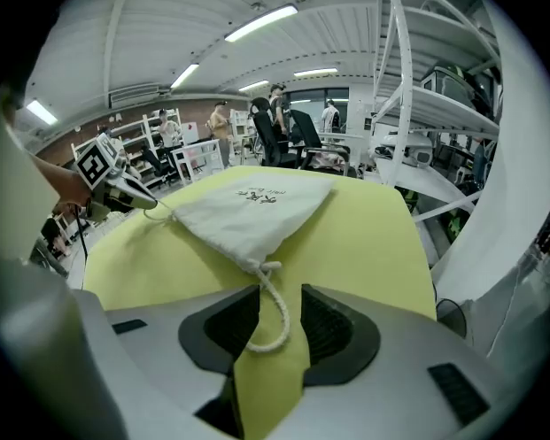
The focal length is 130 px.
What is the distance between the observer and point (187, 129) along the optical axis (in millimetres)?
3173

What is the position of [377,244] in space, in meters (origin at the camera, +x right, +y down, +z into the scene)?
(0.137, 0.033, 0.151)

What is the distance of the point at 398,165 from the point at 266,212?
59.1 cm

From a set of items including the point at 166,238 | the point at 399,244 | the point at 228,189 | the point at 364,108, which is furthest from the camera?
the point at 364,108

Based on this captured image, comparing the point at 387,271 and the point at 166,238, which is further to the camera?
the point at 166,238

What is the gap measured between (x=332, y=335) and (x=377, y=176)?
2.372m

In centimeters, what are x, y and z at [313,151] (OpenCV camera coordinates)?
(29.7, -53.7, 96.5)

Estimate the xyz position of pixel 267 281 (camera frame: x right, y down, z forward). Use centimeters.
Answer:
(-0.8, 6.2, 12.8)

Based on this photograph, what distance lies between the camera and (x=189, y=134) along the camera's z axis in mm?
3285

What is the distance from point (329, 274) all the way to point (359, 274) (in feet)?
0.110

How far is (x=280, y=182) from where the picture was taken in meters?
0.310

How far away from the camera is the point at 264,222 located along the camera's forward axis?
0.184 metres

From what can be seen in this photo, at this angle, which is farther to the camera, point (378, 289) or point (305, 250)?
point (305, 250)

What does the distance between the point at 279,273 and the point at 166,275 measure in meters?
0.149

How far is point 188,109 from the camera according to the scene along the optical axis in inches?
125.13

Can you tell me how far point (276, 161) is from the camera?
4.556 feet

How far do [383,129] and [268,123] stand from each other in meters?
4.325

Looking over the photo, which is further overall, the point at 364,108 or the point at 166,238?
the point at 364,108

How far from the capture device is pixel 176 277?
14.2 centimetres

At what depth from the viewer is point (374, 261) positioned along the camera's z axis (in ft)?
0.433

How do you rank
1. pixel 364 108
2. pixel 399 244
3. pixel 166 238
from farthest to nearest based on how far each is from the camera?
pixel 364 108
pixel 166 238
pixel 399 244

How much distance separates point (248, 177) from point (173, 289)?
320 mm

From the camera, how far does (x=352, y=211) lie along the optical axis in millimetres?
219
